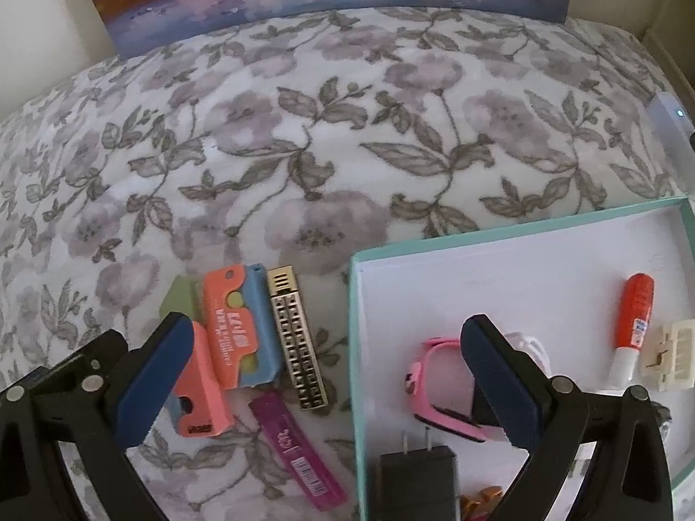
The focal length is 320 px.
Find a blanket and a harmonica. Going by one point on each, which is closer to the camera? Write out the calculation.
Blanket: at (266, 145), depth ≈ 23.6 cm
Harmonica: at (298, 339), depth ≈ 16.1 cm
Compare the depths: 16.1 < 23.6
Closer to the camera: harmonica
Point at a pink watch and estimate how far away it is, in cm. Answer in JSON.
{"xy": [439, 391], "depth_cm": 15.1}
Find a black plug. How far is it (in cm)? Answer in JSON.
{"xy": [416, 475], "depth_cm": 11.3}
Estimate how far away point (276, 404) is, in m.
0.156
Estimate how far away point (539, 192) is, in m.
0.190
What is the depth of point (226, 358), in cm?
15.6
